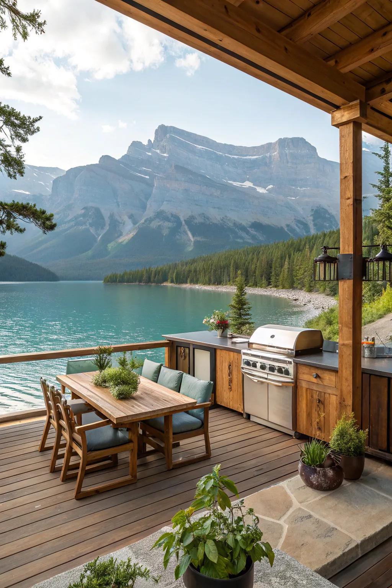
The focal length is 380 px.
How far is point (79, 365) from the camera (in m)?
4.309
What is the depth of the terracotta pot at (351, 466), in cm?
301.6
